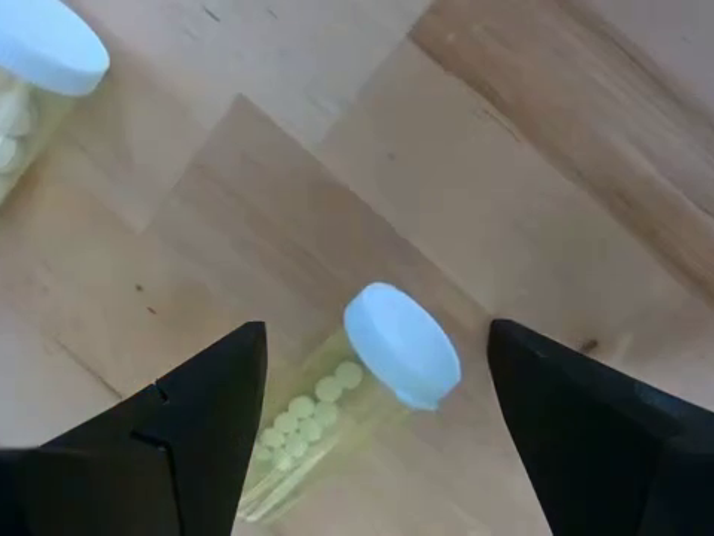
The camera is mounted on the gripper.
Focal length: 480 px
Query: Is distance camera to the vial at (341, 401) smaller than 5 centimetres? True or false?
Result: False.
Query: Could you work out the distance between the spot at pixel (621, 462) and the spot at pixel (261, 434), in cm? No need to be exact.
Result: 9 centimetres.
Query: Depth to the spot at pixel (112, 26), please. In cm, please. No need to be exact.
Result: 10 centimetres.
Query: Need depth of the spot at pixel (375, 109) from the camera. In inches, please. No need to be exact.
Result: 4 inches.
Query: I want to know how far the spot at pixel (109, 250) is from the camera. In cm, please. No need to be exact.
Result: 12 centimetres.
